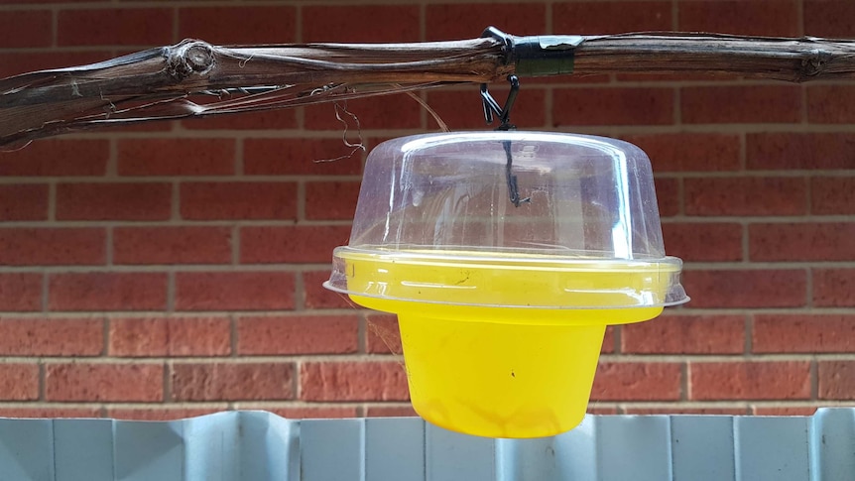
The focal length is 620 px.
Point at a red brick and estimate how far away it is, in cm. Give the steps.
Pixel: (746, 196)
Edge pixels: (685, 196), (806, 196)
Apparent span = 806 - 685 = 121 px
Real span ≈ 23.0 cm
Depth = focal length · real span / apparent span = 620 · 23.0 / 121 = 117.9 cm
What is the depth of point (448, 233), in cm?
69.7
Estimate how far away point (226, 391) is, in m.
1.202
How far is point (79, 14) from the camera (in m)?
1.209
